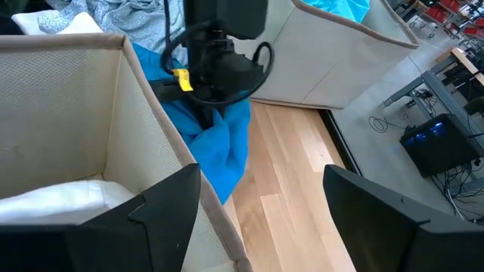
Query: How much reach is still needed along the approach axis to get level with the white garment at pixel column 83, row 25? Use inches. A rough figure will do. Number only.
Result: 8
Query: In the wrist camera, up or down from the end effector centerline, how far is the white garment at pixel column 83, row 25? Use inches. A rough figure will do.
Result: up: 3
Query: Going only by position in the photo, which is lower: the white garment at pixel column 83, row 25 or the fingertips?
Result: the fingertips
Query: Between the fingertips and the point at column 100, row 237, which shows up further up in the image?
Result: the fingertips
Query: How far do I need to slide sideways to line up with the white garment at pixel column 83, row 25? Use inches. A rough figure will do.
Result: left: 7
